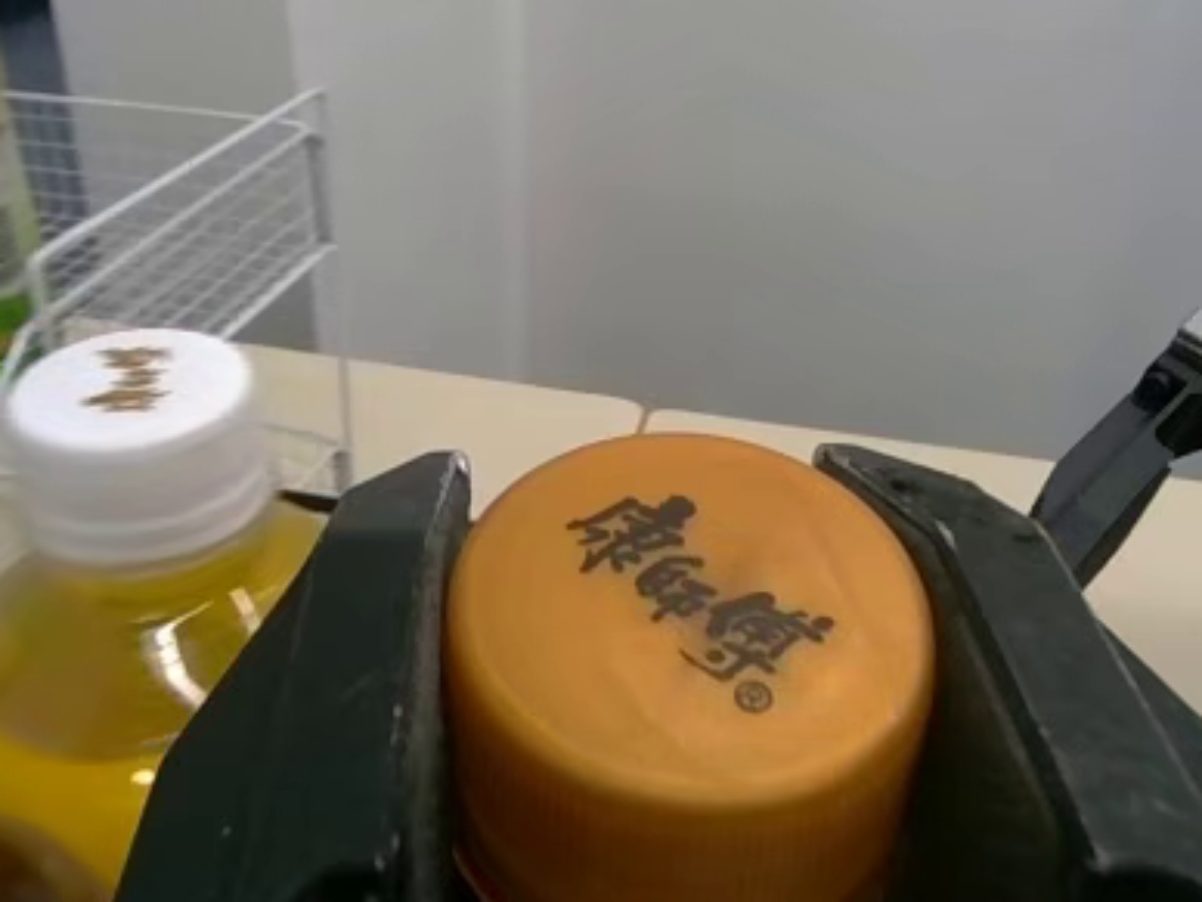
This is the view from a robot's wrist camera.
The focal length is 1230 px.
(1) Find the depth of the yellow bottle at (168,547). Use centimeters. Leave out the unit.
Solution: 14.7
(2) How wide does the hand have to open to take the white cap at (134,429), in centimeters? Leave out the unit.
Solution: 2.9
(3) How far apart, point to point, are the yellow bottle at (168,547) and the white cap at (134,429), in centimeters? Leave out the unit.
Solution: 1.5
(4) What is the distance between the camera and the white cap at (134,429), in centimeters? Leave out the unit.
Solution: 14.4
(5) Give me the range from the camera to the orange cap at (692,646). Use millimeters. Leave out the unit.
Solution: 71
